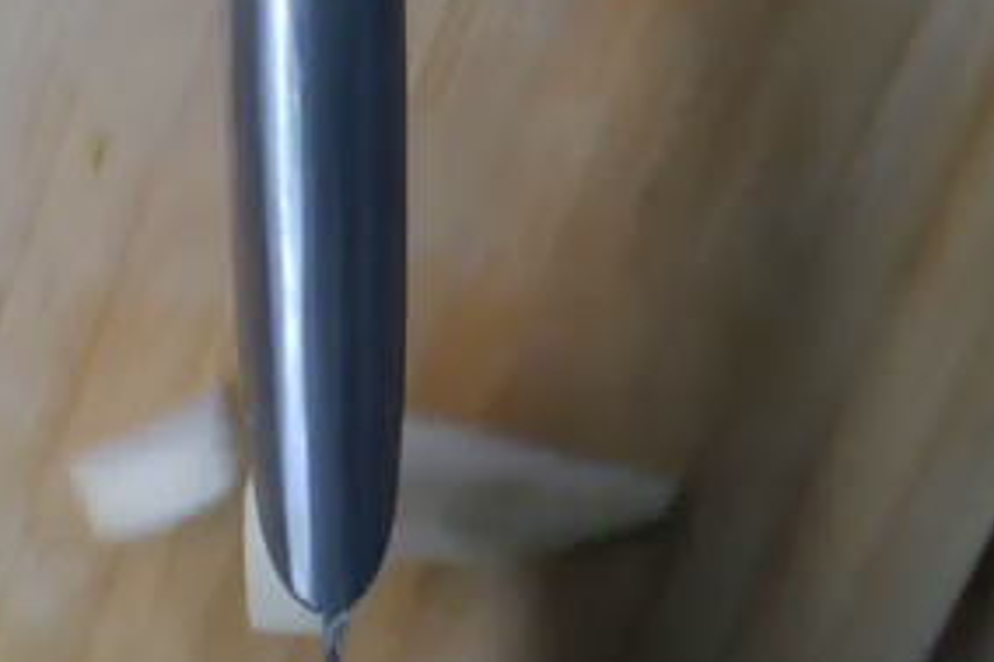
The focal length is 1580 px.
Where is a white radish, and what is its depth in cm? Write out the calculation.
Pixel: (152, 478)
Endpoints: (142, 428), (186, 519)
Span in pixels = √((186 - 142)² + (519 - 428)²) = 101 px
Physical span ≈ 1.9 cm
Depth = focal length × physical span / span in pixels = 1580 × 1.9 / 101 = 29.7 cm
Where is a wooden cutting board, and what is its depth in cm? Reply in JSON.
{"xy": [806, 124], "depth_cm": 29.7}
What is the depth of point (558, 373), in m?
0.31
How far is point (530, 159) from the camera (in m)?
0.30
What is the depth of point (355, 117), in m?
0.14
